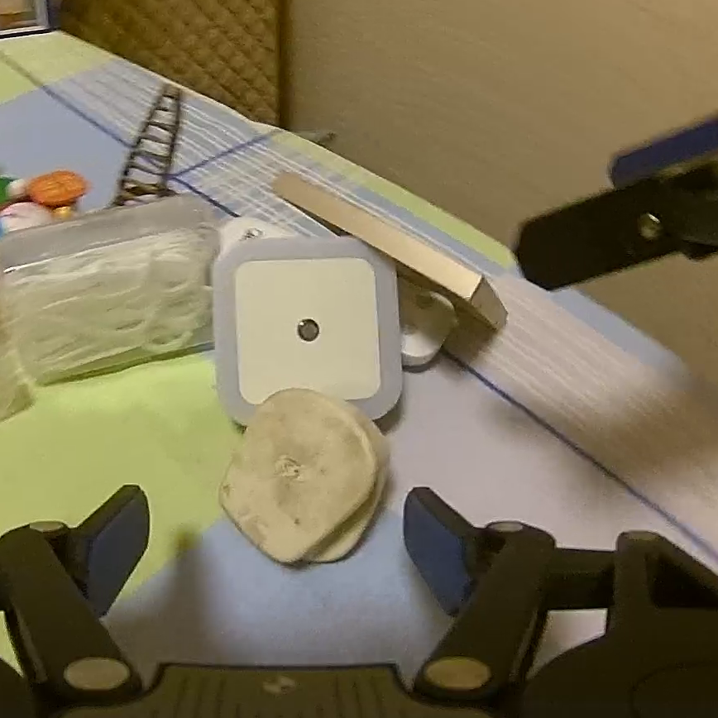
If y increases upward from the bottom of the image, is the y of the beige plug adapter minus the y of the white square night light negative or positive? negative
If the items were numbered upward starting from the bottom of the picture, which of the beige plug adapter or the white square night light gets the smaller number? the beige plug adapter
